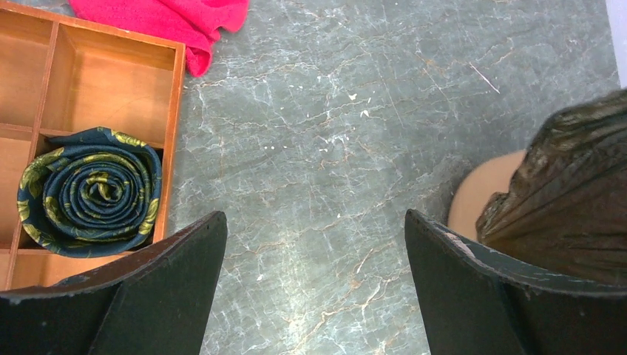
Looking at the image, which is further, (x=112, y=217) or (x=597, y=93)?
(x=597, y=93)

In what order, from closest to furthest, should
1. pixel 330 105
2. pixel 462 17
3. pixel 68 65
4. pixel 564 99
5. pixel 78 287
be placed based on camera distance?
pixel 78 287, pixel 68 65, pixel 330 105, pixel 462 17, pixel 564 99

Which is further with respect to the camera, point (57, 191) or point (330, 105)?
point (330, 105)

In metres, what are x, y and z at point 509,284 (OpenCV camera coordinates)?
(0.041, 0.023, 0.069)

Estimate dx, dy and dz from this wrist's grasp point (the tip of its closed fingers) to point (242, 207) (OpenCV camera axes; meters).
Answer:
(-0.073, 0.010, 0.166)

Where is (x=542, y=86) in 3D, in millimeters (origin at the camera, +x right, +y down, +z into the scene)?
(367, -150, 519)

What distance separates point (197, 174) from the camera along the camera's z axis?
0.994 feet

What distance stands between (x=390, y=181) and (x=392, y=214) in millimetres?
39

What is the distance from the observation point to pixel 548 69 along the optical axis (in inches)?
20.87

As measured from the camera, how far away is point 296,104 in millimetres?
350

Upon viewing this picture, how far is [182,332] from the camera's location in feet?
0.33

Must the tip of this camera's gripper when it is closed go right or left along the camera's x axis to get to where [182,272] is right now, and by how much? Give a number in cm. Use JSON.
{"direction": "left", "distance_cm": 4.1}

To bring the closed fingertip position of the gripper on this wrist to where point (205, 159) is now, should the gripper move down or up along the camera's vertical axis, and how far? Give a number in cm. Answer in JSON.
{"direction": "up", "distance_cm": 3.7}

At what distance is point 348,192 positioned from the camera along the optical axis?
362 millimetres

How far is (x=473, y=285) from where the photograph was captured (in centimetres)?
8.3

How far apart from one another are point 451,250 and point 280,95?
0.28m

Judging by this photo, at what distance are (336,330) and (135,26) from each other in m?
0.34

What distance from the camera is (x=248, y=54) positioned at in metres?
0.34

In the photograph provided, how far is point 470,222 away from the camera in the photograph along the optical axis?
1.283 ft

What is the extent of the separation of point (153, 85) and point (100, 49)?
0.05m

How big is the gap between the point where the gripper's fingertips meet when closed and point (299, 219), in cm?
18.9

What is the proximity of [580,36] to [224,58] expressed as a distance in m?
0.64

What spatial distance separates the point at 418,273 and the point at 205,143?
24.5 cm

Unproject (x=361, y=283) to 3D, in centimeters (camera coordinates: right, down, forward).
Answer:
(4.8, 11.7, 35.5)

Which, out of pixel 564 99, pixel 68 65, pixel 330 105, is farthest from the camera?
pixel 564 99

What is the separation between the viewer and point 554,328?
0.183 feet

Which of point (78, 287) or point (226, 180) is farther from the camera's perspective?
point (226, 180)
